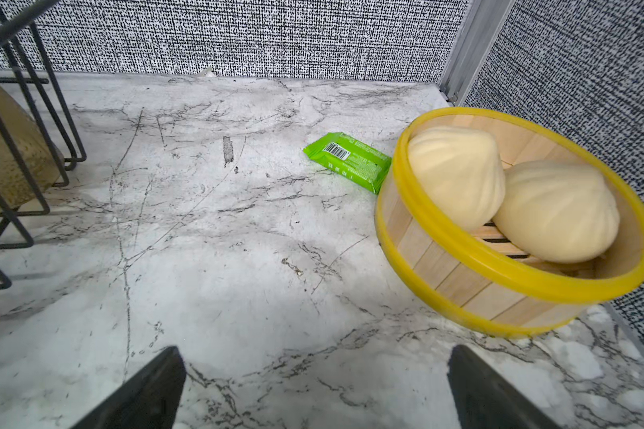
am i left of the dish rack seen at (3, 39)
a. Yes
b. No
b
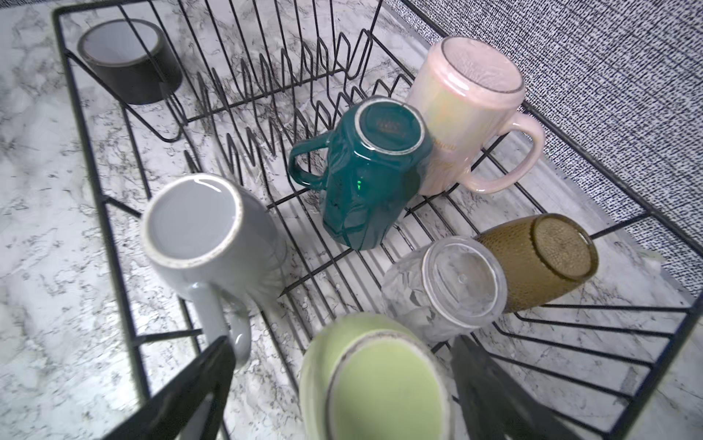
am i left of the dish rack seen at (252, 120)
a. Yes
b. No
b
